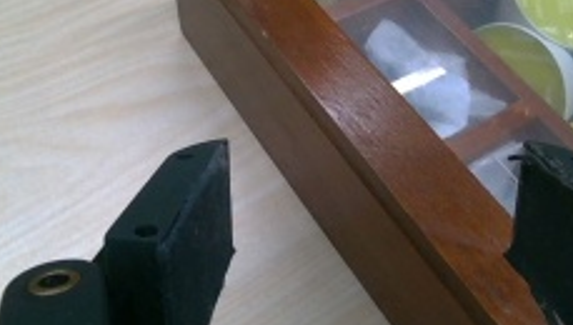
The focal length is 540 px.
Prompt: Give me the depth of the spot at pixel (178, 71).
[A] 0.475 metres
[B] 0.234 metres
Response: B

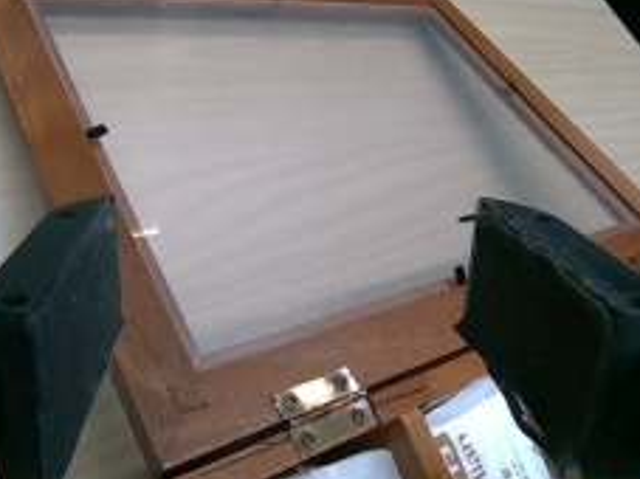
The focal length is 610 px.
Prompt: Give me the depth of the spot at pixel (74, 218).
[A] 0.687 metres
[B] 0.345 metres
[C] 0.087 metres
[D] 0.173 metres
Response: C

